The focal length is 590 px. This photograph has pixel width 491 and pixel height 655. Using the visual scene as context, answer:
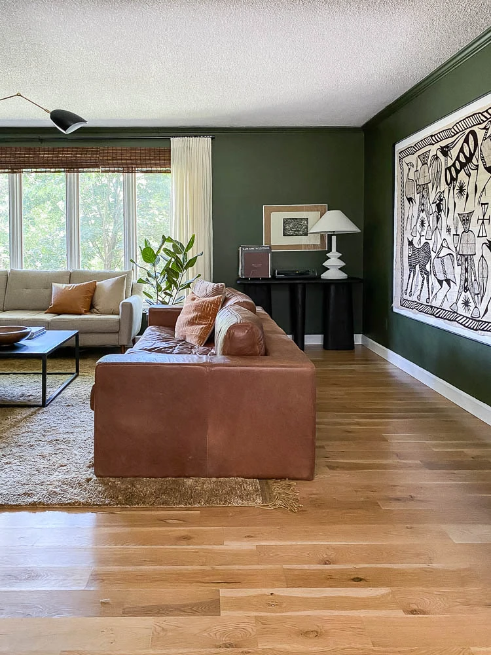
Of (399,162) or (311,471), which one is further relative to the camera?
(399,162)

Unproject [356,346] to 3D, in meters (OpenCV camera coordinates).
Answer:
(1.31, 0.22, 6.93)

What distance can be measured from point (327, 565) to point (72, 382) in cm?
327

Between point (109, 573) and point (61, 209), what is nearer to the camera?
point (109, 573)

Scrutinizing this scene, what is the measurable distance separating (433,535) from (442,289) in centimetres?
269

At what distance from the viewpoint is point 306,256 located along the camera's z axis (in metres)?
7.03

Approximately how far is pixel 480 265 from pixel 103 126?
4.62 meters

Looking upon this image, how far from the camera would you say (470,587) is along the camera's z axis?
1923 millimetres

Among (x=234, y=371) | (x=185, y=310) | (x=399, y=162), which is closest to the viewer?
(x=234, y=371)

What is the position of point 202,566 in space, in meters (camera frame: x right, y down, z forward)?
(-0.15, 0.84, 2.06)

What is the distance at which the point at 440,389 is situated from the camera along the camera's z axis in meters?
4.58

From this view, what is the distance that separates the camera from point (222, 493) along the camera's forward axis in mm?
2650

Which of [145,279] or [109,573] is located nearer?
[109,573]

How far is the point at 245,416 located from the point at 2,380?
2.93 m

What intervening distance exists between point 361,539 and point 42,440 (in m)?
1.95

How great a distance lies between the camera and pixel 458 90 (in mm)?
4297

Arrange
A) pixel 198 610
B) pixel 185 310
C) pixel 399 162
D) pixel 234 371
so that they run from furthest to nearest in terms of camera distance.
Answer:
pixel 399 162, pixel 185 310, pixel 234 371, pixel 198 610

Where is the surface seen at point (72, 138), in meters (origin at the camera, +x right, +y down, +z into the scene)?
(-1.99, -2.18, 6.79)

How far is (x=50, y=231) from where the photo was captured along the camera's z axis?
6.94 m

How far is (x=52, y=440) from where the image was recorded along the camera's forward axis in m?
3.35

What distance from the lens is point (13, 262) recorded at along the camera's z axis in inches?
273

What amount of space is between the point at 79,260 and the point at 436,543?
223 inches

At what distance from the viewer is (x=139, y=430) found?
277 centimetres
